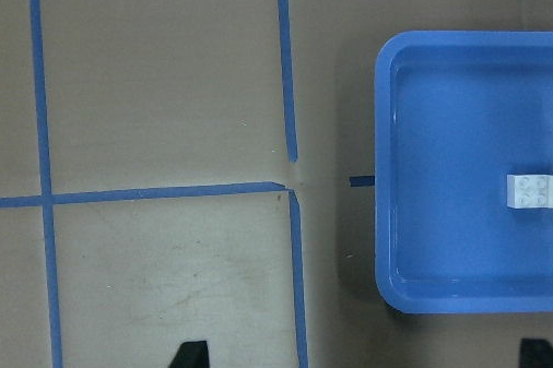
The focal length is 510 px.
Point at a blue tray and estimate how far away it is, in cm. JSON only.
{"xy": [479, 107], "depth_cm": 50.7}
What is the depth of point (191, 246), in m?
0.499
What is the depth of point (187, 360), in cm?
13.0
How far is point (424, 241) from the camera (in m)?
0.508
